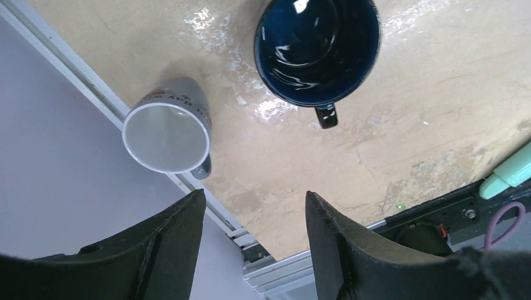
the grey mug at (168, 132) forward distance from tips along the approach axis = 93 millimeters
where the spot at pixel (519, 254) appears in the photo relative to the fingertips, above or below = below
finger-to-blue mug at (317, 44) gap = 181 millimeters
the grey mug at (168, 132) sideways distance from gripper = left by 83 millimeters
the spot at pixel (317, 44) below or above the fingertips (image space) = above
